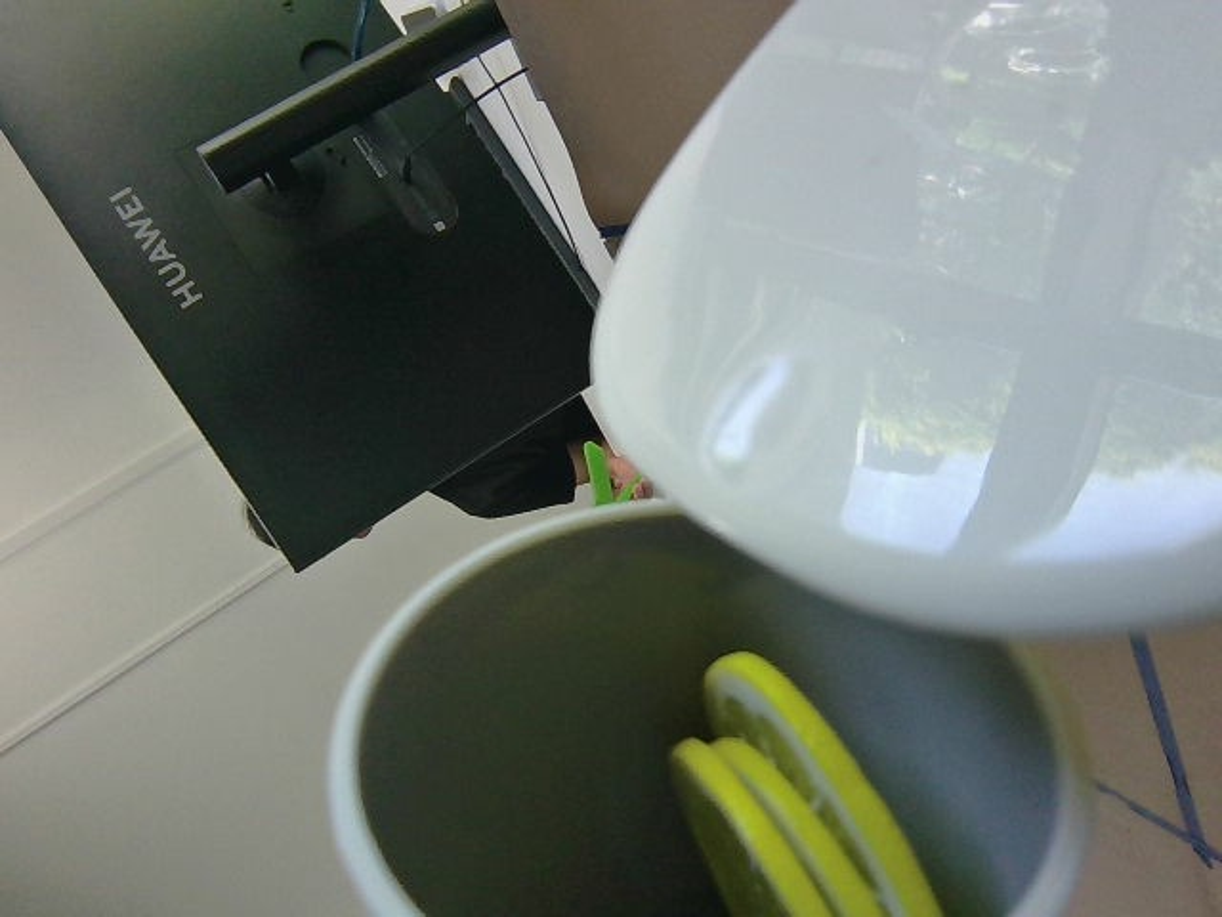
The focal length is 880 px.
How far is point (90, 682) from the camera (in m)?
2.341
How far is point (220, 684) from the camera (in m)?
2.476
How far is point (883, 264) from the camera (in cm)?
9.7
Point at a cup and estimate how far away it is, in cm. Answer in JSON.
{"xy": [516, 711], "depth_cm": 13.3}
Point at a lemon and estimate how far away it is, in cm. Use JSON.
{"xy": [753, 705], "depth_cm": 12.3}
